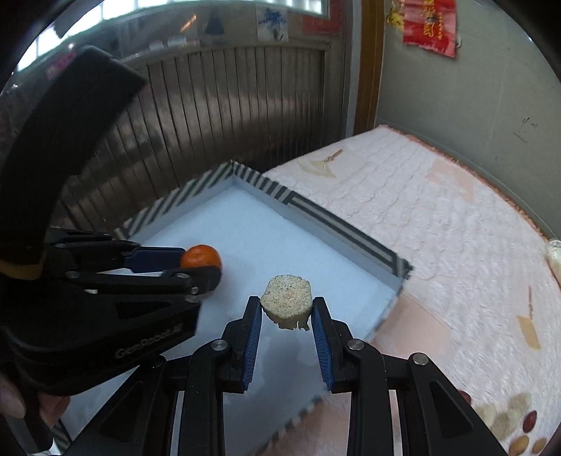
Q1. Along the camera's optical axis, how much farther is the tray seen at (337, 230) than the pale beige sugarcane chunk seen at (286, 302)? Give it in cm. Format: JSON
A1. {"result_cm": 6.9}

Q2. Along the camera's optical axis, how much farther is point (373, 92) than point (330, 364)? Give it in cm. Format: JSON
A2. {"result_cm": 41.8}

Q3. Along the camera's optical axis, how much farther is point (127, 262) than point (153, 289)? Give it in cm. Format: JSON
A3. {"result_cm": 3.7}

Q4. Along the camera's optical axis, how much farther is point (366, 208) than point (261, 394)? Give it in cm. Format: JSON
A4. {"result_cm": 11.7}

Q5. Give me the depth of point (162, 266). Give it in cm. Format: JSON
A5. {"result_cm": 14.9}

